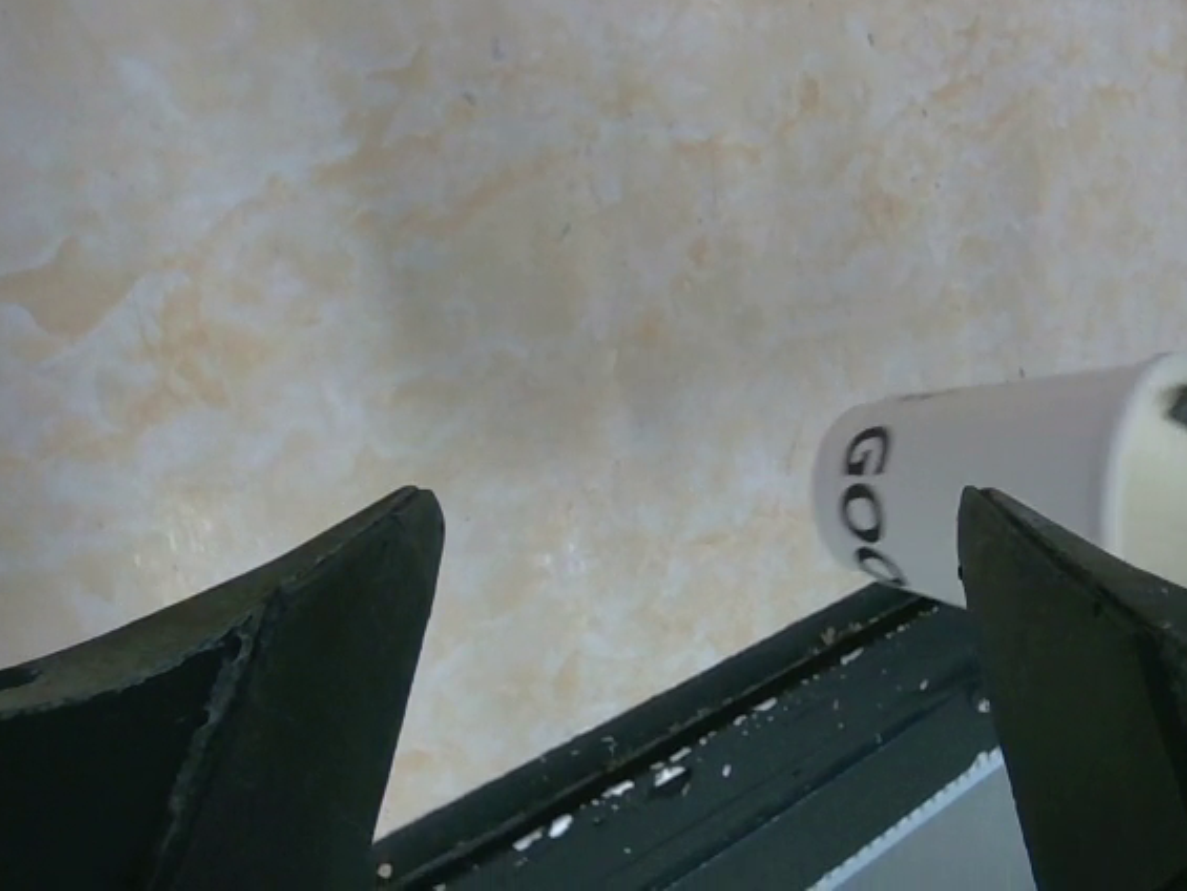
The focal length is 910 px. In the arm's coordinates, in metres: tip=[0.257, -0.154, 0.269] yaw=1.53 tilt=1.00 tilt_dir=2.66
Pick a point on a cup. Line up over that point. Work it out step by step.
Cup: at (1068, 440)
Where the gripper would land: (346, 432)
Error right in the picture ≈ 0.127 m
Error up in the picture ≈ 0.005 m
Picture right, in the arm's axes = (cos(yaw), sin(yaw)) = (cos(1.53), sin(1.53)) = (0.041, 0.999)
Picture up, in the arm's axes = (-sin(yaw), cos(yaw)) = (-0.999, 0.041)
Move = error right × picture right + error up × picture up = 0.127 × (0.041, 0.999) + 0.005 × (-0.999, 0.041) = (0.000, 0.127) m
Target = tip + move = (0.257, -0.154) + (0.000, 0.127) = (0.257, -0.027) m
Distance to move = √(0.000² + 0.127²) = 0.127 m
Lined up before moving (within 0.02 m)? 0.127 ≥ 0.02, so no
